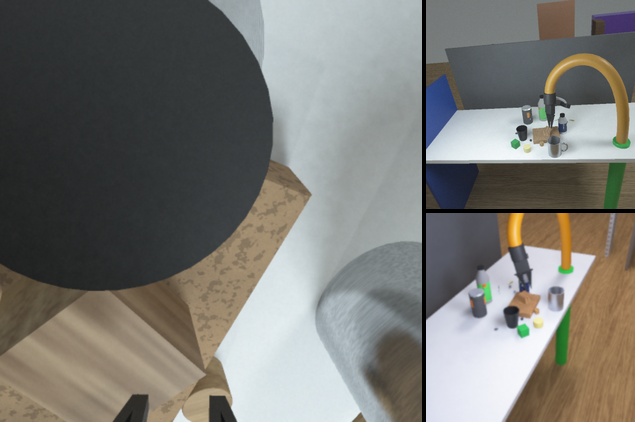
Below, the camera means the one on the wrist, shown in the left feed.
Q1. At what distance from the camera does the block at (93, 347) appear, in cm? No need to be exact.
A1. 14

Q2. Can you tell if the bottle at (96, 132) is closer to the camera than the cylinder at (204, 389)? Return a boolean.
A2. True

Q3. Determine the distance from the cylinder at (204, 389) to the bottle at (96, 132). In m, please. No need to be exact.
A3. 0.20

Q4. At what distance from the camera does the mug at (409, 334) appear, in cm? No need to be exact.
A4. 19

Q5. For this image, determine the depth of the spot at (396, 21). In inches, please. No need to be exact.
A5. 7

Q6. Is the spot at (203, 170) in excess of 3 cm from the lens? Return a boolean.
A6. True

